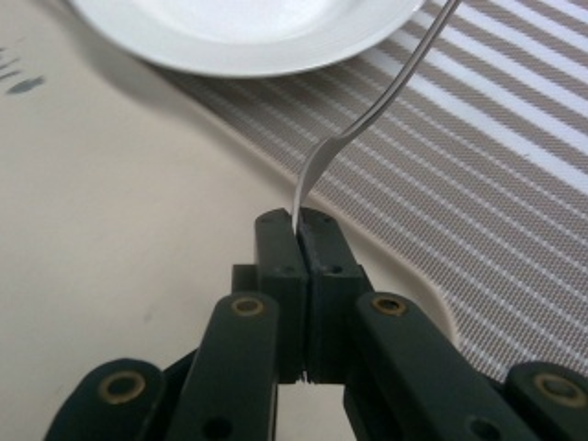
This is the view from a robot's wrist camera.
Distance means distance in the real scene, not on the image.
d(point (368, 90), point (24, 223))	7.4 inches.
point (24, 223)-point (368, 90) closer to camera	Point (24, 223).
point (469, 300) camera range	7.2 inches.
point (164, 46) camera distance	7.5 inches.
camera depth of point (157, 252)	7.0 inches.
